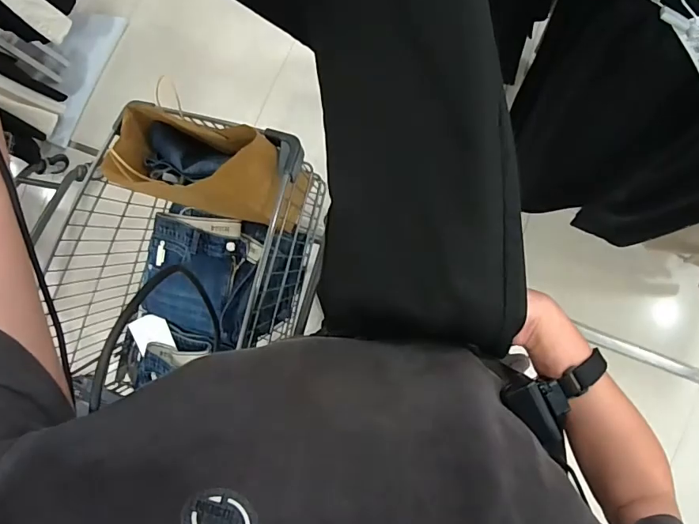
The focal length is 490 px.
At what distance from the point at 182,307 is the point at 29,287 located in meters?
0.72

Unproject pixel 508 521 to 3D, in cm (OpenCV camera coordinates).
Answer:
(7.9, 13.0, 20.9)

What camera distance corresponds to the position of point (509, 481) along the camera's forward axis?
0.812 ft

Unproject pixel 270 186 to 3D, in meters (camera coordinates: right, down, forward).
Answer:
(-0.132, -0.126, 0.794)

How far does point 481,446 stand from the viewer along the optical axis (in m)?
0.28

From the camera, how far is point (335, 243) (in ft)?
1.43

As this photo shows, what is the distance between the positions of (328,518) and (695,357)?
72.86 inches

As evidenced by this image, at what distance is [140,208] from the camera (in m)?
1.00

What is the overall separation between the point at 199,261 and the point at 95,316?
0.897ft

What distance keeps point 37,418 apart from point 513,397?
1.155 ft

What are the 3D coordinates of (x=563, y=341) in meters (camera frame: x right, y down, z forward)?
(0.192, 0.072, 0.402)

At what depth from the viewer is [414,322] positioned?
15.97 inches

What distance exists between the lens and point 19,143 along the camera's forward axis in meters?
1.46

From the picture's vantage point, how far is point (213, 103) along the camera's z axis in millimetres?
1753

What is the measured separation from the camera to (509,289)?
0.38 m

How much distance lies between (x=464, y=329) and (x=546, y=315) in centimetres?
8.3

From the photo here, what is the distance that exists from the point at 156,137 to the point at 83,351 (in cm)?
48.1

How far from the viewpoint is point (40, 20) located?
1.26 m
